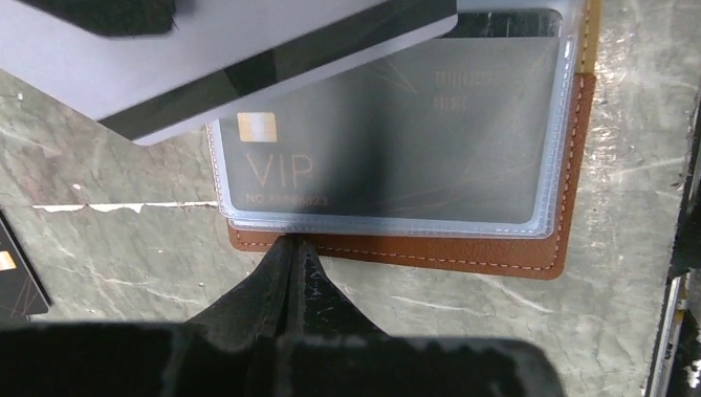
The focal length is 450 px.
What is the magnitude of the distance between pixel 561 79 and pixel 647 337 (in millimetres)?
91

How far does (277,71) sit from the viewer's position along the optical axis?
9.9 centimetres

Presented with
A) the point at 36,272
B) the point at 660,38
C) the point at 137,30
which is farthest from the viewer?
the point at 36,272

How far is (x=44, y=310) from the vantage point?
0.618 feet

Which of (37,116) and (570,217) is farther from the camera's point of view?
(37,116)

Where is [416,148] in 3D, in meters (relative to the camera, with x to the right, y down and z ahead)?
(0.017, -0.013, 0.120)

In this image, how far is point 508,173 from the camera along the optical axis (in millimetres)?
118

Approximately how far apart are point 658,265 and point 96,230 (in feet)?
0.620

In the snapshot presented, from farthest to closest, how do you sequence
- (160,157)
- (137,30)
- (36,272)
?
(36,272)
(160,157)
(137,30)

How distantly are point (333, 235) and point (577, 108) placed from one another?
0.243 feet

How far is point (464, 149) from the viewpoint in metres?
0.118

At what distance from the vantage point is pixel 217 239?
0.159 meters

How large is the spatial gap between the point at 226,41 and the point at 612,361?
15.1 centimetres

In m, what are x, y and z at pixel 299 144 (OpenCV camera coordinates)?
(-0.015, -0.015, 0.125)

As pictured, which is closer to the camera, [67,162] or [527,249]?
[527,249]

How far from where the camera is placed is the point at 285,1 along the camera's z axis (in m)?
0.082

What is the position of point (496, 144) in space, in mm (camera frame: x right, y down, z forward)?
(36, -14, 116)

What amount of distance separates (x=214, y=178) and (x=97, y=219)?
55 mm

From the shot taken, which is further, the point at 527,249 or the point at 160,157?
the point at 160,157

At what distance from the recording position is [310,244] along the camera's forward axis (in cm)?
13.3

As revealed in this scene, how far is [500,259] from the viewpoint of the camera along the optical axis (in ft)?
0.437

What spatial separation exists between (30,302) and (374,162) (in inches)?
6.69

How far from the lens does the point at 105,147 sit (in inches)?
5.98
